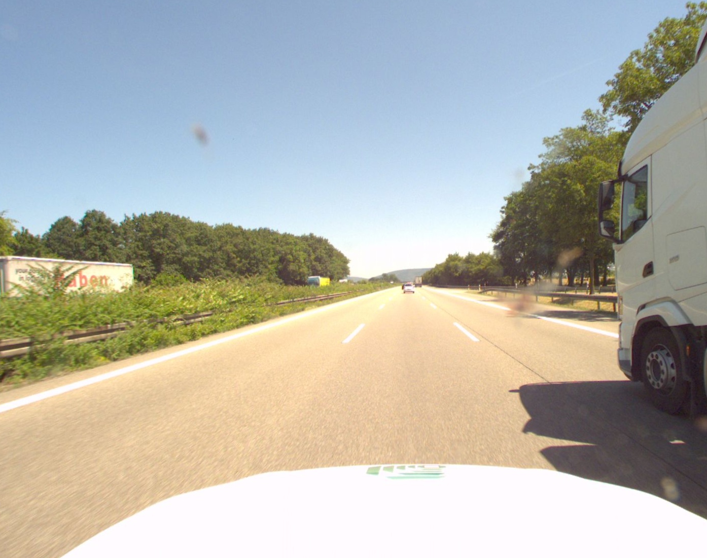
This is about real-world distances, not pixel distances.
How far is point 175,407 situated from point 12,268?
968 inches

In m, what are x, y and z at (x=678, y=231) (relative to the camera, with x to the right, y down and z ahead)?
(3.42, -0.49, 4.86)

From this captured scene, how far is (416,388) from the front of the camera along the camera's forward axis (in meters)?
7.05

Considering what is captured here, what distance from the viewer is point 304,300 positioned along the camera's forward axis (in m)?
33.5

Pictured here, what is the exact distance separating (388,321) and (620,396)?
1413 centimetres

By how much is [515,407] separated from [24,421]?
576 cm

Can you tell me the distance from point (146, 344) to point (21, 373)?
3.48 m

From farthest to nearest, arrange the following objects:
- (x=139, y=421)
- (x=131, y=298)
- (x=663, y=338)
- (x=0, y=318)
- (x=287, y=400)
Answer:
1. (x=131, y=298)
2. (x=0, y=318)
3. (x=287, y=400)
4. (x=139, y=421)
5. (x=663, y=338)

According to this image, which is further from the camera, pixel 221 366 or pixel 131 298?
pixel 131 298

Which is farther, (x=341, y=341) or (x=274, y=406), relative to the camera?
(x=341, y=341)

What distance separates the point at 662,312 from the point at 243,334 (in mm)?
13259

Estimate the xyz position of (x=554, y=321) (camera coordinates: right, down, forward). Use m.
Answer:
(7.62, 1.58, 17.93)

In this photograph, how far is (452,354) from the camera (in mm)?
10311

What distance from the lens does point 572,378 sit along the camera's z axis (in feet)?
23.9

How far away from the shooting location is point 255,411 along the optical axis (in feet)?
20.0

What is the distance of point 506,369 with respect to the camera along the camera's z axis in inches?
324

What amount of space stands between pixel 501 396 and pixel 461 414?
3.74ft

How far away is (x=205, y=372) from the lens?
9036 millimetres

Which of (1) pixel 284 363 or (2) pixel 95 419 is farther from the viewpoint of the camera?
(1) pixel 284 363

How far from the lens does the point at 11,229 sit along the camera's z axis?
36437 mm

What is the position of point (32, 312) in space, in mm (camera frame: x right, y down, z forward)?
(-6036, 647, 9978)

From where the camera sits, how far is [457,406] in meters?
5.89

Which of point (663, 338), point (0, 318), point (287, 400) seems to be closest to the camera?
point (663, 338)
